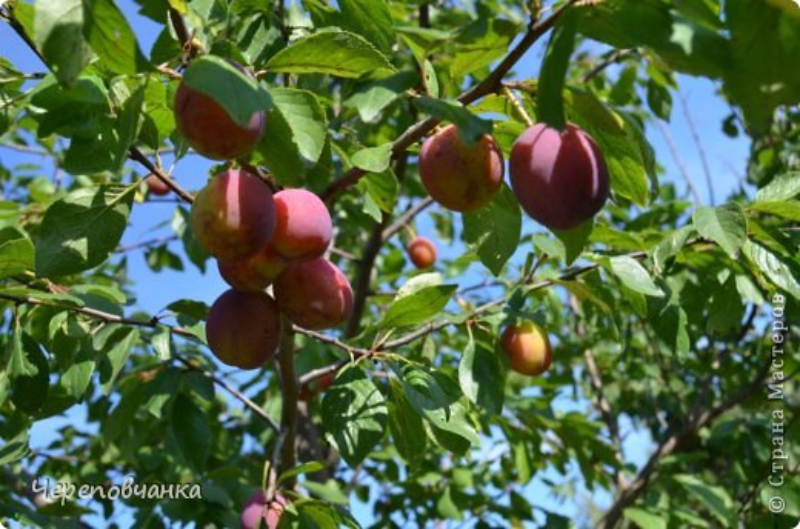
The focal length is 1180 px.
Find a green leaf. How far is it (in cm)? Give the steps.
Pixel: (330, 56)
Opposite edges: (273, 56), (385, 57)
Size in the image = √((385 - 273)² + (57 - 56)²) = 112 px
True size ≈ 4.5 cm
Distance from the camera = focal length × true size / size in the image = 1180 × 4.5 / 112 = 47.4 cm
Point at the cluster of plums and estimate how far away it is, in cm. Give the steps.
Pixel: (259, 243)
Opposite edges: (182, 83), (277, 348)
Size in the image = √((277 - 182)² + (348 - 83)²) = 282 px
True size ≈ 11.9 cm
Distance from the camera = focal length × true size / size in the image = 1180 × 11.9 / 282 = 49.8 cm
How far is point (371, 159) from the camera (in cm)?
49.7
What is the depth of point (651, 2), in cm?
39.5
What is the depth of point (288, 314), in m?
0.545
